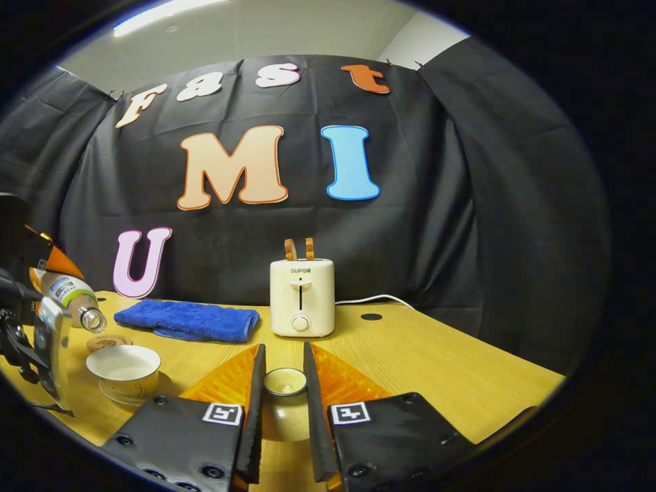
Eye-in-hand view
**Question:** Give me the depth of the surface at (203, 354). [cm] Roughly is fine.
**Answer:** roughly 30 cm

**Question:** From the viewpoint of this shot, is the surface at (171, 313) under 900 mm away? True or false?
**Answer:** true

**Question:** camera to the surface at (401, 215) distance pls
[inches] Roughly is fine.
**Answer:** roughly 28 in

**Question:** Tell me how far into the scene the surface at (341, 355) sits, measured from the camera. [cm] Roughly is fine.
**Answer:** roughly 33 cm

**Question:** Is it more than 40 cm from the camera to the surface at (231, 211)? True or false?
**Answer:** true

